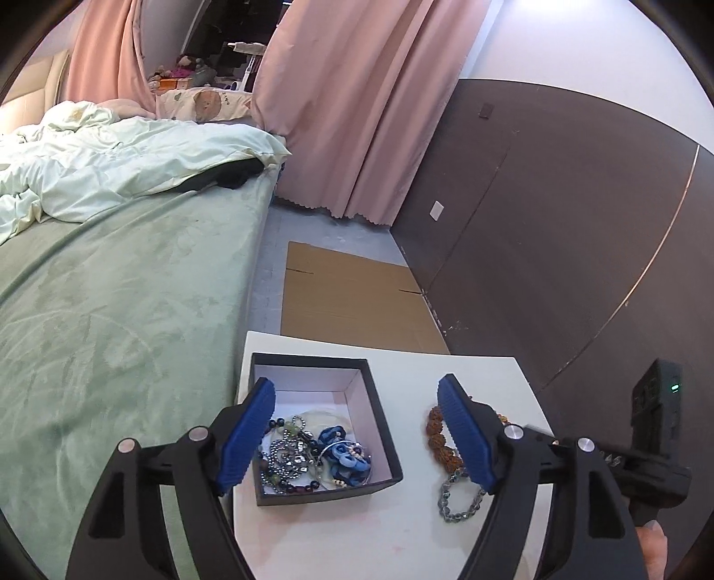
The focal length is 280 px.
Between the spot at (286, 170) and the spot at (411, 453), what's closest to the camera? spot at (411, 453)
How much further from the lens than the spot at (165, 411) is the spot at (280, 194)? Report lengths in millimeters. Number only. 1324
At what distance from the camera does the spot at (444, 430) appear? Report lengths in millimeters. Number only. 291
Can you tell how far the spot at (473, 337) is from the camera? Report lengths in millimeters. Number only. 1019
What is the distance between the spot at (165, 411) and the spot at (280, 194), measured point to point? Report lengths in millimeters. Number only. 1558
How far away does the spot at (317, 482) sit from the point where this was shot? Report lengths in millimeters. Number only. 196
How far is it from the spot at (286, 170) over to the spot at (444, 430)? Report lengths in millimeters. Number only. 1549
